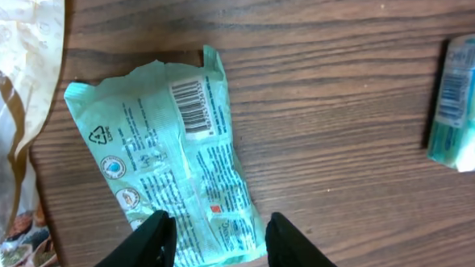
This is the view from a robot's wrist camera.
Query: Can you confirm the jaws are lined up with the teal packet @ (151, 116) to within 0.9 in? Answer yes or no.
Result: no
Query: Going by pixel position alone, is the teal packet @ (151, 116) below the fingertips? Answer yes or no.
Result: no
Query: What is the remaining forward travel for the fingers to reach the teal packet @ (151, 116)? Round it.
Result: 4 cm
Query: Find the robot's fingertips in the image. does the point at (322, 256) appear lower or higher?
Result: lower
